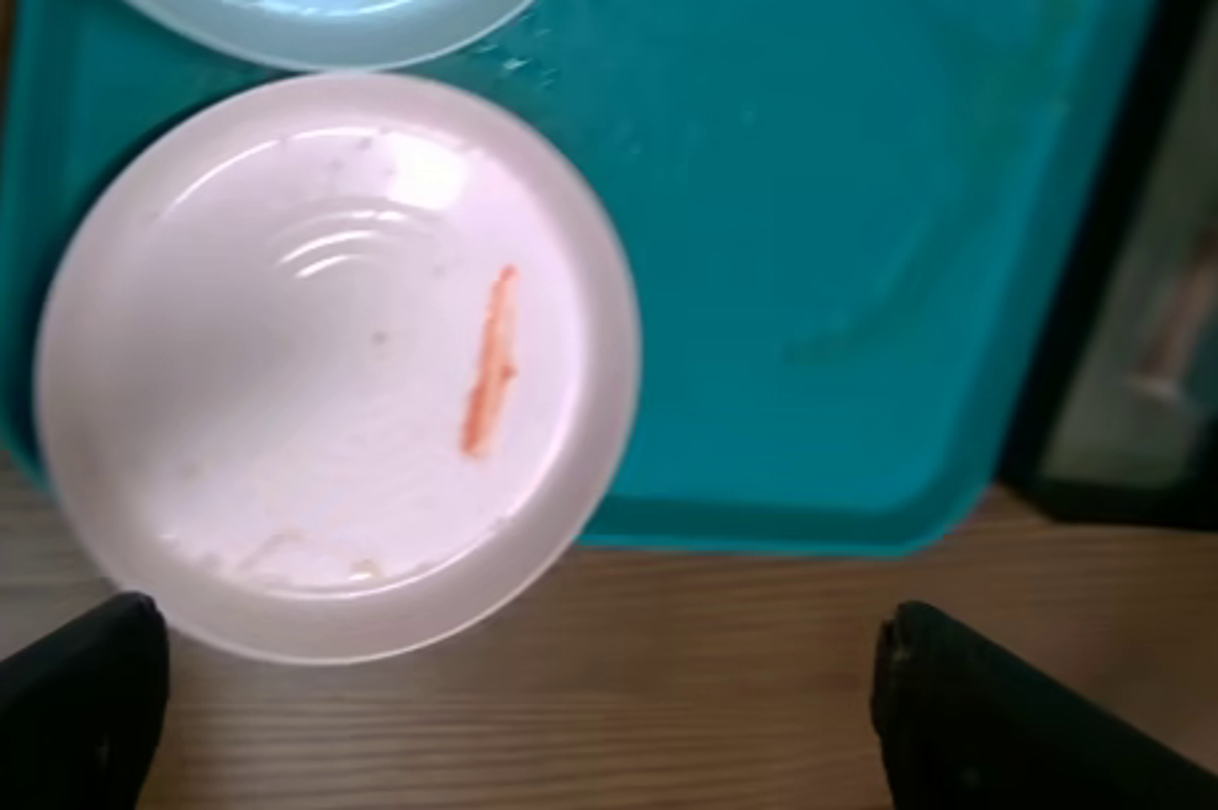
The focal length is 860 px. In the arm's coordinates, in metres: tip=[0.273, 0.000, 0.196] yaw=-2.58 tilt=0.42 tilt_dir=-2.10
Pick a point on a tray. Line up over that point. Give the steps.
Tray: at (822, 54)
Where the gripper would land: (291, 289)
Gap right in the picture ≈ 0.202 m
Gap up in the picture ≈ 0.076 m
Picture right, in the arm's axes = (cos(yaw), sin(yaw)) = (cos(-2.58), sin(-2.58)) = (-0.846, -0.533)
Picture up, in the arm's axes = (-sin(yaw), cos(yaw)) = (0.533, -0.846)
Move = gap right * picture right + gap up * picture up = 0.202 * (-0.846, -0.533) + 0.076 * (0.533, -0.846) = (-0.130, -0.172) m
Target = tip + move = (0.273, 0.000) + (-0.130, -0.172) = (0.143, -0.172) m
Distance to move = sqrt((-0.130)^2 + (-0.172)^2) = 0.216 m
Lined up before the move (within 0.02 m)? 0.216 >= 0.02, so no
